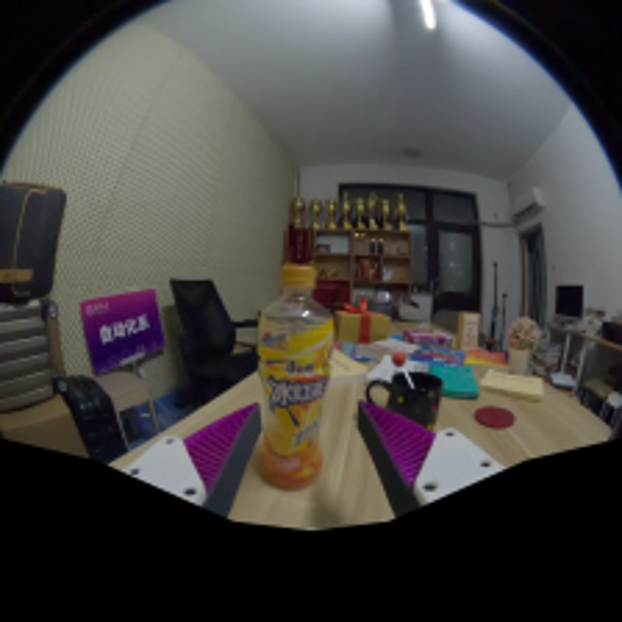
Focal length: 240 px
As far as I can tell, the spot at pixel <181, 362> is 1.65 m from the camera.
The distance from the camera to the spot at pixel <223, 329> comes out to 1.66 m.
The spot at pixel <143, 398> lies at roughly 0.91 m from the camera.
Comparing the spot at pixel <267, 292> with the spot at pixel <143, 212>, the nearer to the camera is the spot at pixel <143, 212>.
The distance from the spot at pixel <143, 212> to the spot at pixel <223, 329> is 1.00 m.
